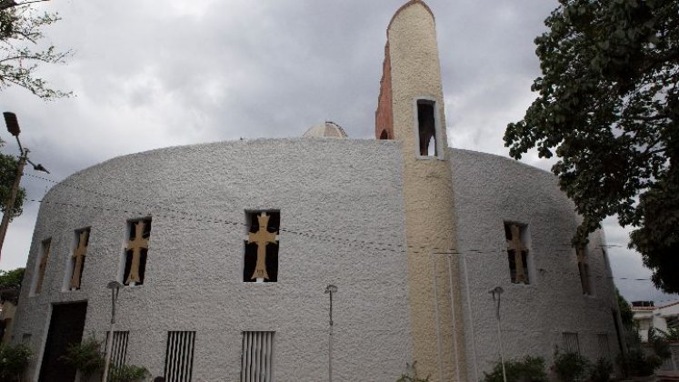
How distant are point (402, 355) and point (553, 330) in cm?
539

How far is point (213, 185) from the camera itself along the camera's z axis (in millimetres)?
14641

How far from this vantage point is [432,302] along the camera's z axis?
43.3 ft

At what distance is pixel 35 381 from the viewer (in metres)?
15.4

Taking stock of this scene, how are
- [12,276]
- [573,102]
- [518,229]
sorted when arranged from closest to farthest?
1. [573,102]
2. [518,229]
3. [12,276]

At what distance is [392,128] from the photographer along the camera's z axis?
16312 millimetres

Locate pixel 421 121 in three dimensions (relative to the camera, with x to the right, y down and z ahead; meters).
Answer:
(2.82, -2.40, 17.09)

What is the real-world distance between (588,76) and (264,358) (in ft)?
33.8

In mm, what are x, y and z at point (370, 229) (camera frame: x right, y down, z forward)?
(869, 1086, 13922)

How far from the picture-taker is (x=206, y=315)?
1330 centimetres

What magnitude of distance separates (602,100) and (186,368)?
12.4 metres

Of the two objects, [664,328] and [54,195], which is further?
[664,328]

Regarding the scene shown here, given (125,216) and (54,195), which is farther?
(54,195)

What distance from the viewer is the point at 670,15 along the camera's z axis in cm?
1031

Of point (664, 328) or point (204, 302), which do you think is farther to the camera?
point (664, 328)

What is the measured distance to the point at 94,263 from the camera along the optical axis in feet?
50.9

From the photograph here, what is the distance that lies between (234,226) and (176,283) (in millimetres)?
2203

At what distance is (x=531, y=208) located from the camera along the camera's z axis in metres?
16.4

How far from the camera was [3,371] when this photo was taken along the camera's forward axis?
15266 mm

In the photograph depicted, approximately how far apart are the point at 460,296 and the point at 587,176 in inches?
178

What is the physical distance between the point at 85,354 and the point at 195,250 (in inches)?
162

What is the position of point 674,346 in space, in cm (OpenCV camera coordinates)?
(1590, 735, 2348)

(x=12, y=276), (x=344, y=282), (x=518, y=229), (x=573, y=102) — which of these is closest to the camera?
(x=573, y=102)
